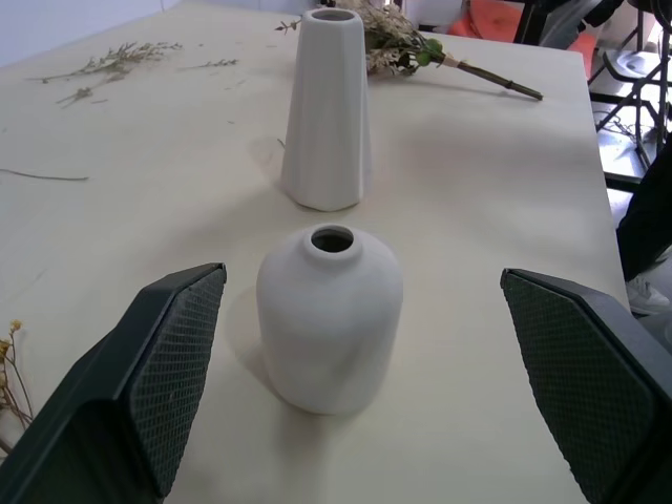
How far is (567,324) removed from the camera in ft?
0.248

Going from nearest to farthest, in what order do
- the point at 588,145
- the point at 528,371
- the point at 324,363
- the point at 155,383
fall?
the point at 155,383 < the point at 528,371 < the point at 324,363 < the point at 588,145

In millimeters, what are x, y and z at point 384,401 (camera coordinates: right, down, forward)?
(27, 77, 215)

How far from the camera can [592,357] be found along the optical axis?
0.068 meters

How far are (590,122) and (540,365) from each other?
54.6cm

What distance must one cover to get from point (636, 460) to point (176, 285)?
8.1 centimetres

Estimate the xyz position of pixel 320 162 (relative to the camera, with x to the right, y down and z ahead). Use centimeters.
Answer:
(-1.0, -7.1, 31.8)

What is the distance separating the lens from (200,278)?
0.089 metres

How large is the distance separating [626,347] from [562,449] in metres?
0.027

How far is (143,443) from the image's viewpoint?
0.199 feet

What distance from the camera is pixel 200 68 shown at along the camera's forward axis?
1.972 feet

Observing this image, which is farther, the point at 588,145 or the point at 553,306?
the point at 588,145

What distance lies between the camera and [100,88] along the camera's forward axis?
538 mm

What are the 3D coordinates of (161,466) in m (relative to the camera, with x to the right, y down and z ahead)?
(-0.028, 0.034, 0.066)

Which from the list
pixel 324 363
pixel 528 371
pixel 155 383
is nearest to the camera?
pixel 155 383

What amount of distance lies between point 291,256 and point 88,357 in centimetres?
11.5

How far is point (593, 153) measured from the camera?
0.457 meters

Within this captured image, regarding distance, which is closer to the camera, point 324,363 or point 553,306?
point 553,306

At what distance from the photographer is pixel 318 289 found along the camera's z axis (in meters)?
0.164

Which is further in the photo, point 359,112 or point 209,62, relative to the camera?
point 209,62

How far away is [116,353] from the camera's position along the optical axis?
0.062 m

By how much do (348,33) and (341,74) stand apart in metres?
0.026

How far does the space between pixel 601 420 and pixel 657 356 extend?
1.4 cm
